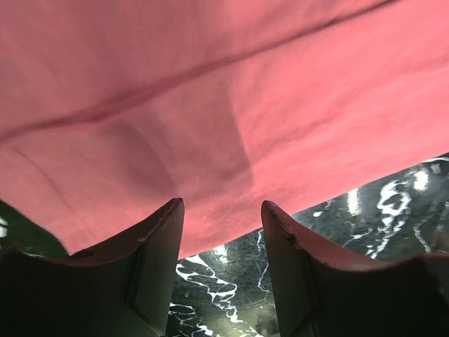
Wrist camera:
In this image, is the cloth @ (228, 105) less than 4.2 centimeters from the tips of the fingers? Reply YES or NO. NO
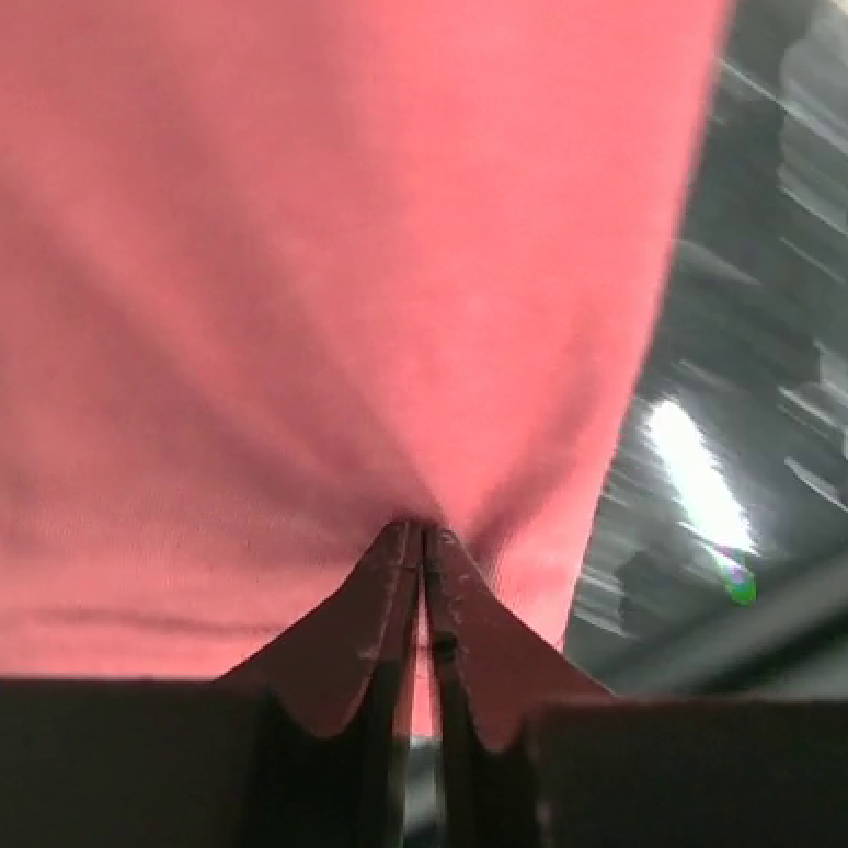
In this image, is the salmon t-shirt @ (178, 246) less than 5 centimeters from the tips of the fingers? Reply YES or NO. NO
